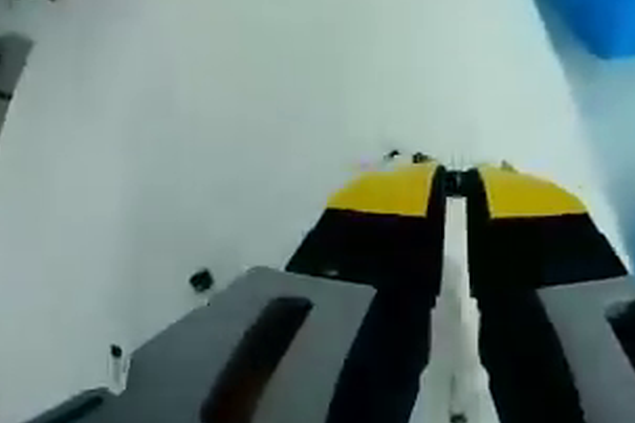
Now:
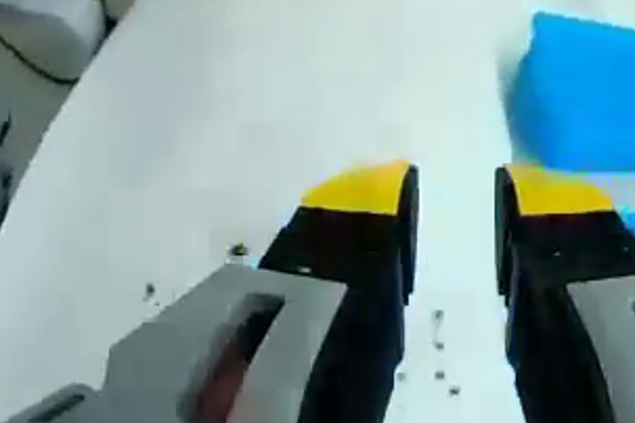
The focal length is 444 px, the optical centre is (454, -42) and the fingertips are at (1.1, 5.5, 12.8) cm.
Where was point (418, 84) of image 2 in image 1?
out of view
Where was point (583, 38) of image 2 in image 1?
out of view
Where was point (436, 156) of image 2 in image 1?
[452, 59]
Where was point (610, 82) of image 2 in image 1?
out of view
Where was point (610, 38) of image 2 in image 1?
out of view
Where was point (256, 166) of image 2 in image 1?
[250, 113]
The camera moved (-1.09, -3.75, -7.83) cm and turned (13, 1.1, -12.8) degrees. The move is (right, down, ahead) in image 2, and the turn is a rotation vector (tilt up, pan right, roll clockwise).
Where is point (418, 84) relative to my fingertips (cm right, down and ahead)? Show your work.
Same point in image 1: out of view, so can't triangulate
Estimated depth ≈ 31.5 cm
Right of the camera ≈ -2.7 cm
Down from the camera ≈ 9.3 cm
From the fingertips = (right, down, depth) − fingertips = (-2.7, 9.3, 31.5) − (1.1, 5.5, 12.8) = (-3.8, 3.8, 18.7) cm
Between the fingers? no
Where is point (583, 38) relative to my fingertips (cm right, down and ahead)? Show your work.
Same point in image 1: out of view, so can't triangulate
Estimated depth ≈ 34.7 cm
Right of the camera ≈ 10.5 cm
Down from the camera ≈ 6.6 cm
From the fingertips = (right, down, depth) − fingertips = (10.5, 6.6, 34.7) − (1.1, 5.5, 12.8) = (9.4, 1.1, 21.9) cm
Between the fingers? no
